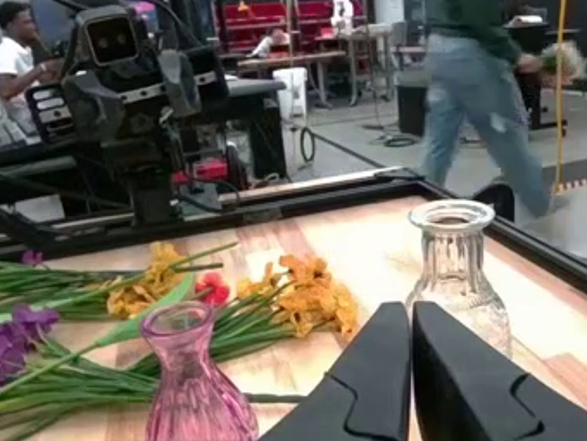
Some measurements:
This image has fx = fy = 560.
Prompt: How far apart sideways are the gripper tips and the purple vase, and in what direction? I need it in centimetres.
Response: 9.2 cm left, roughly.

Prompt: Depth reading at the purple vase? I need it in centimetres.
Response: It's 29.7 cm away.

